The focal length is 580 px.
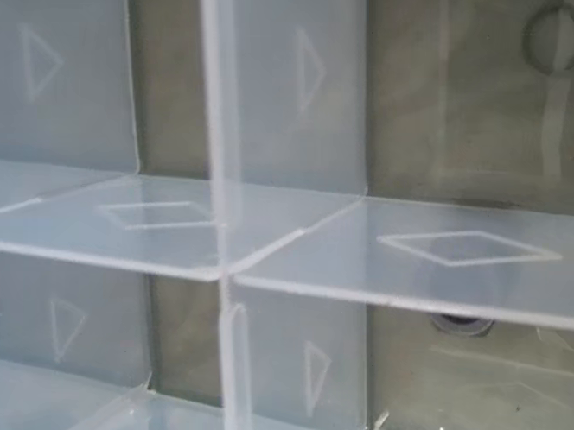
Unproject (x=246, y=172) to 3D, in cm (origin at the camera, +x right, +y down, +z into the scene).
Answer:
(-0.6, -0.7, 11.0)

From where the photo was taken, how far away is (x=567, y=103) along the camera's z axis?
0.392ft

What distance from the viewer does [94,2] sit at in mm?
175

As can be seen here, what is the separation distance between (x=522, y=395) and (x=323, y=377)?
0.050 metres

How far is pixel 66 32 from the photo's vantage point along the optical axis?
17.6 centimetres

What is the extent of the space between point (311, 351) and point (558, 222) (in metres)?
0.061

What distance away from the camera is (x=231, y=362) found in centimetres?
11.0

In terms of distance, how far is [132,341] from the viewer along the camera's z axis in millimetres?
196

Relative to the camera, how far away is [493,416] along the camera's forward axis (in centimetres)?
14.4

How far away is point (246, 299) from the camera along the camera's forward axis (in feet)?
0.363

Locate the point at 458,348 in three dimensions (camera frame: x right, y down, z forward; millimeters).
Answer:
(44, 32, 145)

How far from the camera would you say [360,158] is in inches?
5.79

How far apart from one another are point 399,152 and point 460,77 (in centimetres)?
2.4

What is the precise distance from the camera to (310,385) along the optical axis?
0.134 metres

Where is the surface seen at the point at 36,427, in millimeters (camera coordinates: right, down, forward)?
(-57, 48, 174)
